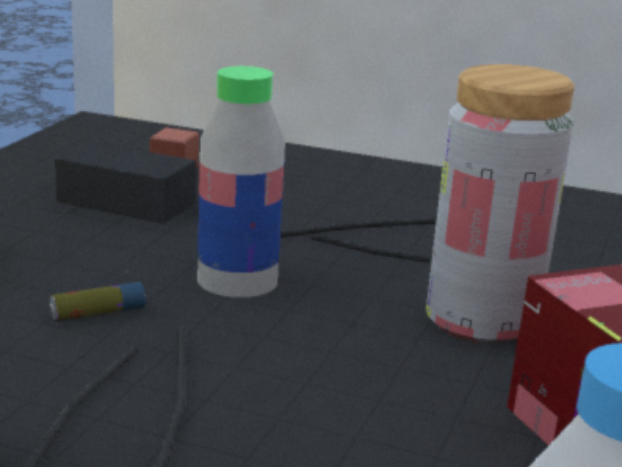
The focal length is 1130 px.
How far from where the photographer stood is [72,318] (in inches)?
23.53

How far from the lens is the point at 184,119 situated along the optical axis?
1037mm

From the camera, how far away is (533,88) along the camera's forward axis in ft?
1.813

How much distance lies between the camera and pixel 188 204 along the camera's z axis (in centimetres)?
76.5

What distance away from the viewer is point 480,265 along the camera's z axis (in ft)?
1.901

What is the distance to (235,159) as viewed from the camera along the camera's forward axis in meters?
0.607
